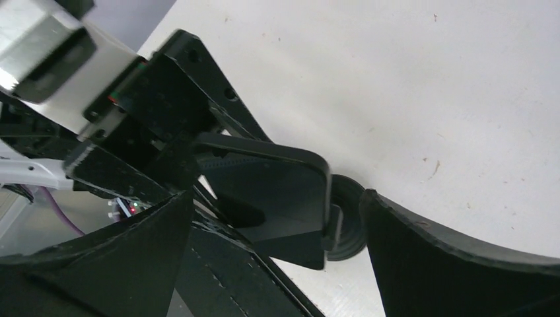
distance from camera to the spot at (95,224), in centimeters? Depth: 55 cm.
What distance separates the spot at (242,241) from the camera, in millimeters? Approximately 198 mm.
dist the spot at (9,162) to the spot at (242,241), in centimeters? Straight line: 32 cm.
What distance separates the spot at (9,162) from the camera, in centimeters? I'd say 33 cm.
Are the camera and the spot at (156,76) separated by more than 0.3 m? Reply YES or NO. NO
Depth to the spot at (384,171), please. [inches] About 15 in from the camera.
